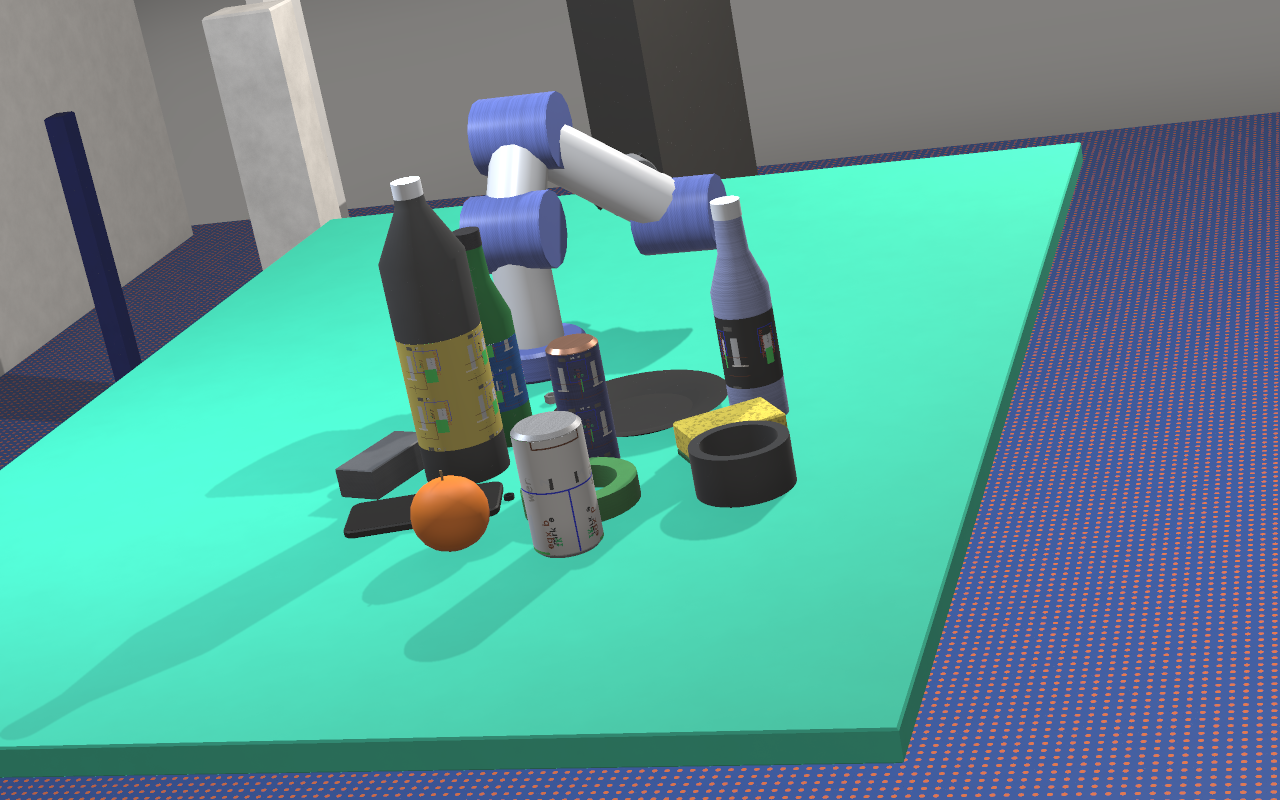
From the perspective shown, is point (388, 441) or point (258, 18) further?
point (258, 18)

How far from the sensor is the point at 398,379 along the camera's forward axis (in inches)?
101.04

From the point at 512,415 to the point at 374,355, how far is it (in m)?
0.449

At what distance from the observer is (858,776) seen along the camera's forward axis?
3239mm

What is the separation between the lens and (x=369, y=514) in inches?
84.65

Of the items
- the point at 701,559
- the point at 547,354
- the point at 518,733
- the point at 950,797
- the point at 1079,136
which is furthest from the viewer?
the point at 1079,136

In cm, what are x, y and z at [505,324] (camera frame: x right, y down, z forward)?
(-13.9, -7.8, 225.0)

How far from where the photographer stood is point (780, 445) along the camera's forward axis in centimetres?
202.2

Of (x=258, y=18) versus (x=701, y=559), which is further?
(x=258, y=18)

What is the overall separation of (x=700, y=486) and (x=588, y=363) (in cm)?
18.1

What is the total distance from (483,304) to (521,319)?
0.734 feet

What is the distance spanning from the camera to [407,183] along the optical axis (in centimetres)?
212.4

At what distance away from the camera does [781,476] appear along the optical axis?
2028 mm

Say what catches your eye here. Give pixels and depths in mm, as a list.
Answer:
- block (381, 467): 2207 mm

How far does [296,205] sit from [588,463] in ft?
5.526

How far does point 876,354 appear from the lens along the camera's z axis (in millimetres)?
2353

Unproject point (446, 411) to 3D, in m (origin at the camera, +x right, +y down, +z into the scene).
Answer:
(-0.194, 0.012, 2.172)

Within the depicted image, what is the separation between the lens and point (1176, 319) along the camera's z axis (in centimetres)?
484.4
